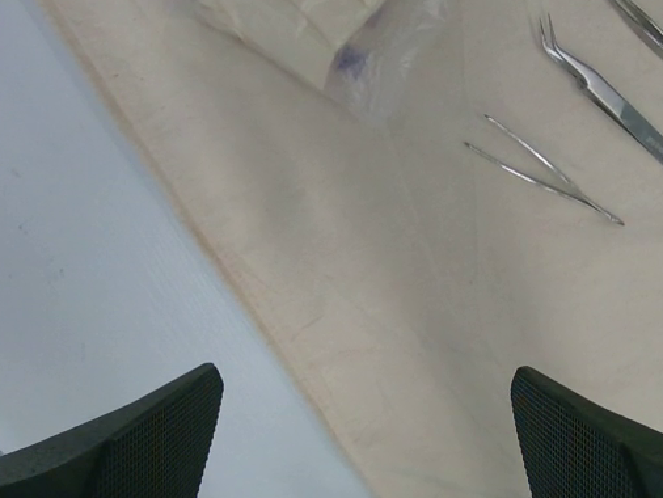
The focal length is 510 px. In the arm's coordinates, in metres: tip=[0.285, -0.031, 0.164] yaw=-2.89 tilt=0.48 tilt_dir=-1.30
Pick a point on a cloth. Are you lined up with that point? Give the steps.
Cloth: at (402, 270)
Going straight down, the gripper lands at: (370, 241)
Error right in the image ≈ 0.019 m
Error up in the image ≈ -0.017 m
Image right, in the arm's axes = (cos(yaw), sin(yaw)) = (cos(-2.89), sin(-2.89)) = (-0.969, -0.249)
Image up, in the arm's axes = (-sin(yaw), cos(yaw)) = (0.249, -0.969)
Move = error right × image right + error up × image up = 0.019 × (-0.969, -0.249) + (-0.017) × (0.249, -0.969) = (-0.023, 0.012) m
New position = tip + move = (0.285, -0.031) + (-0.023, 0.012) = (0.262, -0.019) m
Distance to move = √((-0.023)² + 0.012²) = 0.026 m
Lined up (within 0.02 m)? 0.026 ≥ 0.02, so no
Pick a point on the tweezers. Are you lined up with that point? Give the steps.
Tweezers: at (571, 191)
Going straight down, the gripper lands at: (370, 241)
Error right in the image ≈ 0.110 m
Error up in the image ≈ 0.027 m
Image right, in the arm's axes = (cos(yaw), sin(yaw)) = (cos(-2.89), sin(-2.89)) = (-0.969, -0.249)
Image up, in the arm's axes = (-sin(yaw), cos(yaw)) = (0.249, -0.969)
Move = error right × image right + error up × image up = 0.110 × (-0.969, -0.249) + 0.027 × (0.249, -0.969) = (-0.100, -0.054) m
New position = tip + move = (0.285, -0.031) + (-0.100, -0.054) = (0.185, -0.085) m
Distance to move = √((-0.100)² + (-0.054)²) = 0.114 m
Lined up (within 0.02 m)? 0.114 ≥ 0.02, so no
